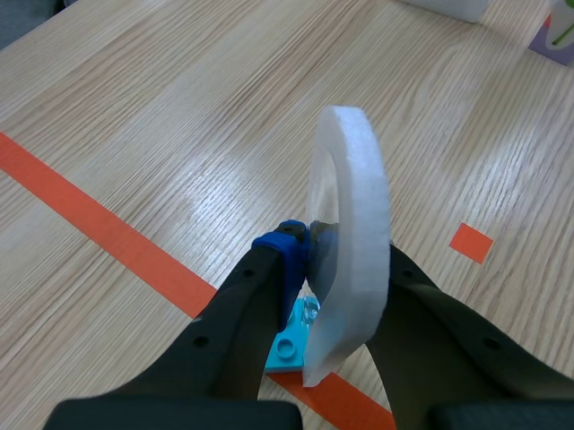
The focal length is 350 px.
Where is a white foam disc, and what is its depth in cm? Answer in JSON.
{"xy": [354, 207], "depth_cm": 7.4}
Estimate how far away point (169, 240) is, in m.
0.217
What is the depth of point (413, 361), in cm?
8.5
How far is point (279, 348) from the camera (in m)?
0.172
